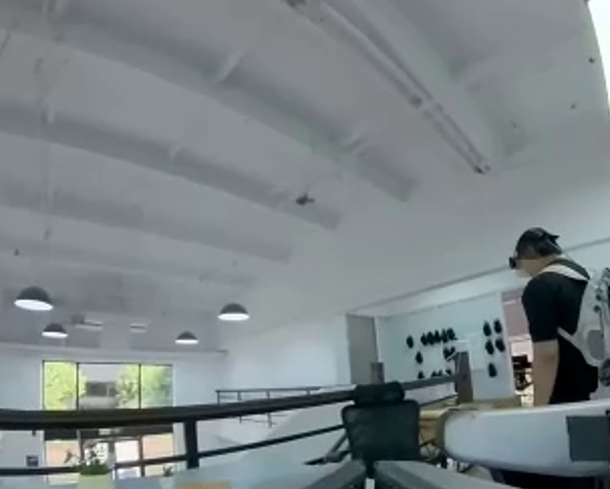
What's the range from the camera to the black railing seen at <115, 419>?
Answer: 3.5 feet or so.
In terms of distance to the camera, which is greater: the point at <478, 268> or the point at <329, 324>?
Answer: My answer is the point at <329, 324>.
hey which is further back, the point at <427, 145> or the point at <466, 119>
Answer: I'd go with the point at <427, 145>.
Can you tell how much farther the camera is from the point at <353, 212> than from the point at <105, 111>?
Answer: The point at <353, 212> sits 6.5 feet further back.
